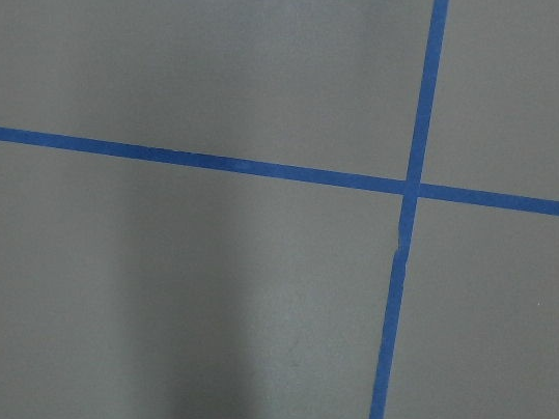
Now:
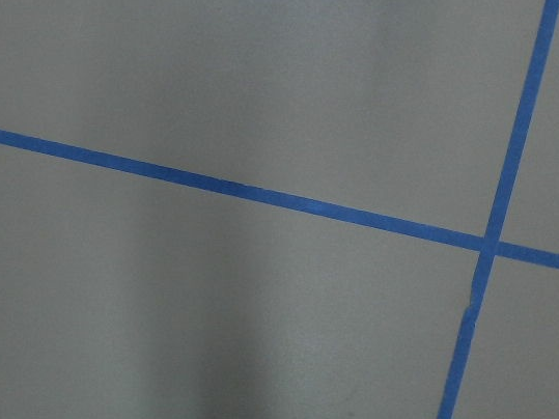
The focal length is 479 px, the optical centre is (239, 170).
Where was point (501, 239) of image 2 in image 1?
[421, 180]
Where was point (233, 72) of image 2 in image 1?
[152, 42]
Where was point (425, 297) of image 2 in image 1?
[355, 243]
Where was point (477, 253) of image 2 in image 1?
[401, 196]
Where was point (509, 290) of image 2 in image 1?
[435, 230]
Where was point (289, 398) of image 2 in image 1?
[235, 355]
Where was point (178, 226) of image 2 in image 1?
[113, 197]
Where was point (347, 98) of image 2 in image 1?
[263, 58]
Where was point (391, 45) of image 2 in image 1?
[299, 3]
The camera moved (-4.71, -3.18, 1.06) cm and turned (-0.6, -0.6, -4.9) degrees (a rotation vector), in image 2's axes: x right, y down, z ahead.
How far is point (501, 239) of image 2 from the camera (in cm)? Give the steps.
In image 1: (421, 180)
Lens distortion: small
Corrected for the turn = (421, 180) rotated by (0.6, 0.6, 4.9) degrees = (425, 191)
Shift in x = 425 - 501 = -76 px
Pixels from centre = 425 - 239 = 186 px
Depth = (focal length × move right - pixels from centre × move ahead) / shift = (479 × (-4.71) - 186 × 1.06) / (-76) = (-2256.09 - 197.16) / (-76) = -2453.25 / (-76) = 32.3 cm
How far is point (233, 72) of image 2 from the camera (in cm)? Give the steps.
In image 1: (152, 42)
Lens distortion: small
Corrected for the turn = (152, 42) rotated by (0.6, 0.6, 4.9) degrees = (168, 30)
Shift in x = 168 - 233 = -65 px
Pixels from centre = 168 - 239 = -71 px
Depth = (focal length × move right - pixels from centre × move ahead) / shift = (479 × (-4.71) - (-71) × 1.06) / (-65) = (-2256.09 - (-75.26)) / (-65) = -2180.83 / (-65) = 33.6 cm
